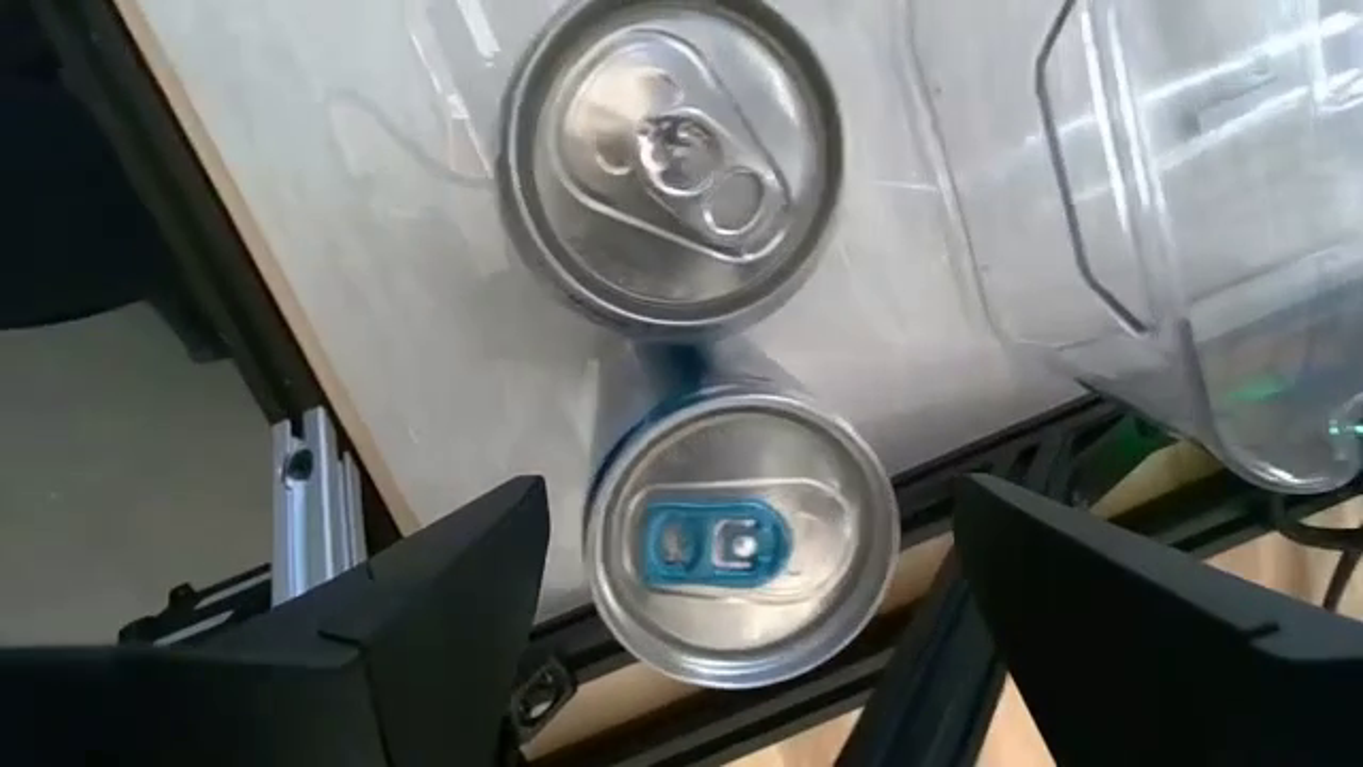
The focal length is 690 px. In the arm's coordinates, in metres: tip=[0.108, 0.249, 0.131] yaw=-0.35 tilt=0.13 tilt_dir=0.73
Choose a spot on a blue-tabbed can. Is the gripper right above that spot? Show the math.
Blue-tabbed can: at (735, 535)
Spot straight below the gripper: (746, 474)
Error right in the picture ≈ -0.001 m
Error up in the picture ≈ -0.011 m
Picture right, in the arm's axes = (cos(yaw), sin(yaw)) = (cos(-0.35), sin(-0.35)) = (0.939, -0.343)
Picture up, in the arm's axes = (-sin(yaw), cos(yaw)) = (0.343, 0.939)
Move = error right · picture right + error up · picture up = -0.001 · (0.939, -0.343) + (-0.011) · (0.343, 0.939) = (-0.005, -0.010) m
New position = tip + move = (0.108, 0.249) + (-0.005, -0.010) = (0.103, 0.239) m
Length of the move = √((-0.005)² + (-0.010)²) = 0.011 m
Lined up (within 0.02 m)? 0.011 < 0.02, so yes
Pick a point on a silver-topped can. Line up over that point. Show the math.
Silver-topped can: at (671, 158)
Spot straight below the gripper: (746, 474)
Error right in the picture ≈ -0.012 m
Error up in the picture ≈ 0.053 m
Picture right, in the arm's axes = (cos(yaw), sin(yaw)) = (cos(-0.35), sin(-0.35)) = (0.939, -0.343)
Picture up, in the arm's axes = (-sin(yaw), cos(yaw)) = (0.343, 0.939)
Move = error right · picture right + error up · picture up = -0.012 · (0.939, -0.343) + 0.053 · (0.343, 0.939) = (0.007, 0.054) m
New position = tip + move = (0.108, 0.249) + (0.007, 0.054) = (0.115, 0.303) m
Length of the move = √(0.007² + 0.054²) = 0.054 m
Lined up already (within 0.02 m)? 0.054 ≥ 0.02, so no
